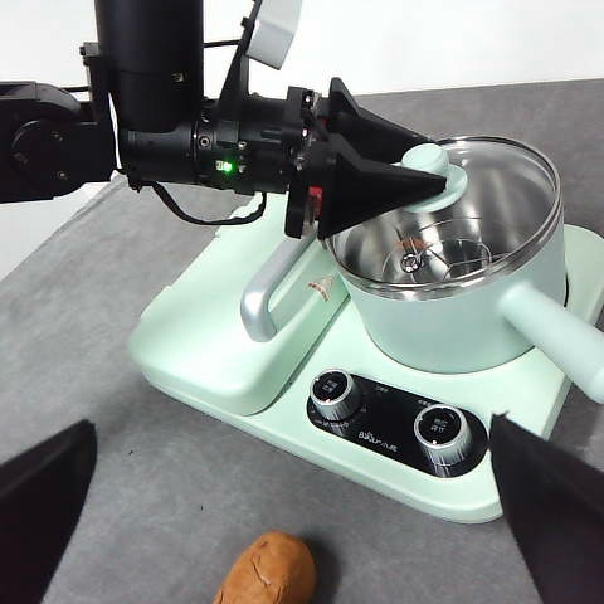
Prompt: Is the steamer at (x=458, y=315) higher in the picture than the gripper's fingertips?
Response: yes

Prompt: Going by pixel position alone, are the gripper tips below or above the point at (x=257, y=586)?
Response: above

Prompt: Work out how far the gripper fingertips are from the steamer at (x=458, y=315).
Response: around 0.254 meters

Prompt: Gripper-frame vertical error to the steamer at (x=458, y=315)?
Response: down 0.065 meters

